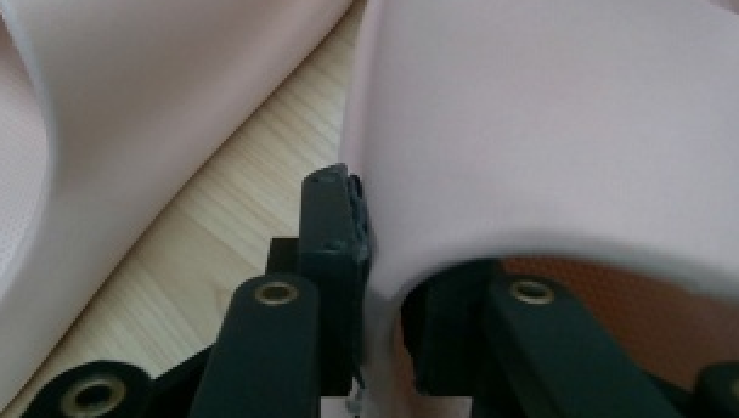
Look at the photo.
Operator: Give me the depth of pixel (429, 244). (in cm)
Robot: Approx. 7.7 cm
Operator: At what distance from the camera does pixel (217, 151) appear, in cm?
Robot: Approx. 17.0 cm
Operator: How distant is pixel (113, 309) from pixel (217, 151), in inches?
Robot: Approx. 2.3 in
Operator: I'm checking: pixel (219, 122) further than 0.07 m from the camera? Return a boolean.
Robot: True
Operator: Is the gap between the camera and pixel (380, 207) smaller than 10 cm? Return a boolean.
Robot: True
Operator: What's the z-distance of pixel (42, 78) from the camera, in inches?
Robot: Approx. 4.4 in
